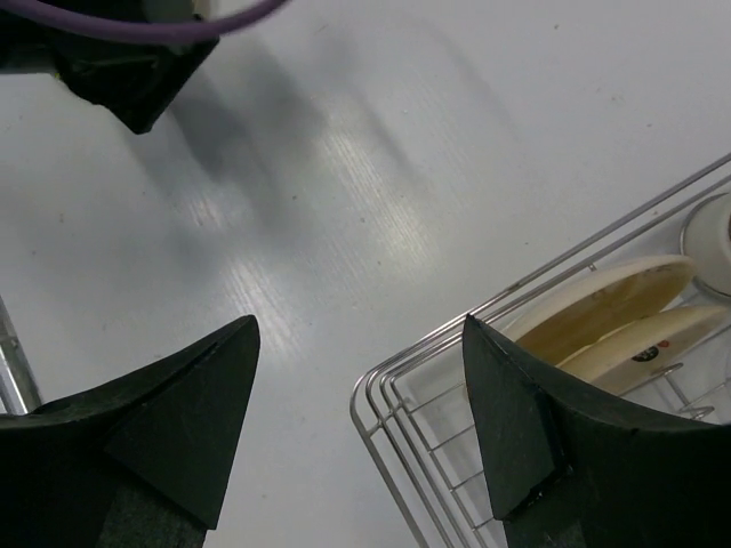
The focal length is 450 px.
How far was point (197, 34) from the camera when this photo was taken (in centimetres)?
23.6

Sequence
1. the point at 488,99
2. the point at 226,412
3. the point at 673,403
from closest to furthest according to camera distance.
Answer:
1. the point at 226,412
2. the point at 673,403
3. the point at 488,99

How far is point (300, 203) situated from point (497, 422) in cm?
31.1

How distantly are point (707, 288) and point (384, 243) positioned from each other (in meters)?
0.24

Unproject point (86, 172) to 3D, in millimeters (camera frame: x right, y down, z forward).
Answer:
(-271, -93, 418)

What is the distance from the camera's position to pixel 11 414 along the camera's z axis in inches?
15.26

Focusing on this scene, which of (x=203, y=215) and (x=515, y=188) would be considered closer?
(x=515, y=188)

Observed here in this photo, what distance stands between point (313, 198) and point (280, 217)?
33 mm

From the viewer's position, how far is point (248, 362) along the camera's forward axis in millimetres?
139

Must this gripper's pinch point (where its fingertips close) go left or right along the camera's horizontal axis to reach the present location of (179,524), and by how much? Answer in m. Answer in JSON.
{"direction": "left", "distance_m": 0.035}

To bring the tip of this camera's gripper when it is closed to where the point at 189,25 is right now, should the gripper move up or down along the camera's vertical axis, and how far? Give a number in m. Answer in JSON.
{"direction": "up", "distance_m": 0.146}

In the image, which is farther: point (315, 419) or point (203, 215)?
point (203, 215)

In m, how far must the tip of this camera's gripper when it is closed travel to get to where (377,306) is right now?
0.22

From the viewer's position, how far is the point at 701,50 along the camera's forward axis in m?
0.36

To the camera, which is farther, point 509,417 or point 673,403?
point 673,403

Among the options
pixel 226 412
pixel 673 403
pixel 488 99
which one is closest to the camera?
pixel 226 412

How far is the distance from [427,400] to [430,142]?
0.21 metres

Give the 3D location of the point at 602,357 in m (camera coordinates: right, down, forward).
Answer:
(0.103, 0.039, 0.201)

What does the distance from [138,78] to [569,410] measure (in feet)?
1.15

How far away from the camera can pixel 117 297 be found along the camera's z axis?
0.39 metres

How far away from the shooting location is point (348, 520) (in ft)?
1.12

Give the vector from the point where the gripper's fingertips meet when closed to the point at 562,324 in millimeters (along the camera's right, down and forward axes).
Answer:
(98, 8, 72)

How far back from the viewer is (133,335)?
38.7 centimetres

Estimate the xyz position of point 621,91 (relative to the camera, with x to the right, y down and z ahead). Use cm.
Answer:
(20.5, -14.9, 36.8)

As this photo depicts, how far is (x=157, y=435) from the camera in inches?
3.26

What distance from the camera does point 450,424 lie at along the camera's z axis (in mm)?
344

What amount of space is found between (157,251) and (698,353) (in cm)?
44.5
